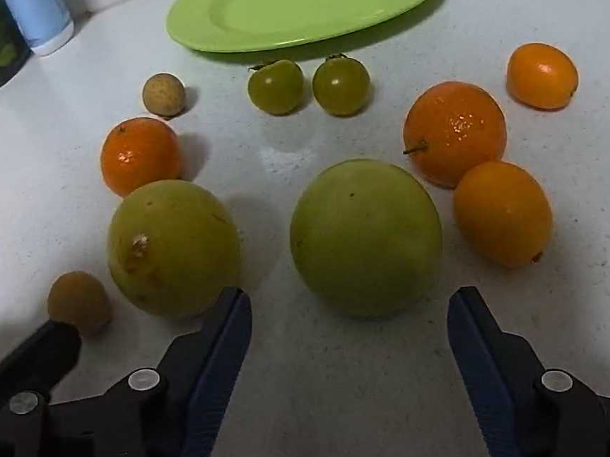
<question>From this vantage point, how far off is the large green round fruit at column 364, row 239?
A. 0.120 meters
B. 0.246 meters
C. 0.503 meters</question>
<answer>A. 0.120 meters</answer>
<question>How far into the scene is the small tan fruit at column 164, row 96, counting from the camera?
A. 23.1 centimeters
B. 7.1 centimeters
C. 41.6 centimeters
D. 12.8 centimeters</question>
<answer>A. 23.1 centimeters</answer>
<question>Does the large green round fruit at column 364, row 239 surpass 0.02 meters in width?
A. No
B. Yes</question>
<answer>B. Yes</answer>
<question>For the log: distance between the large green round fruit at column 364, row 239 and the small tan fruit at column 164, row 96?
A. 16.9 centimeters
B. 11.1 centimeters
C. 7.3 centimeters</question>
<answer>A. 16.9 centimeters</answer>
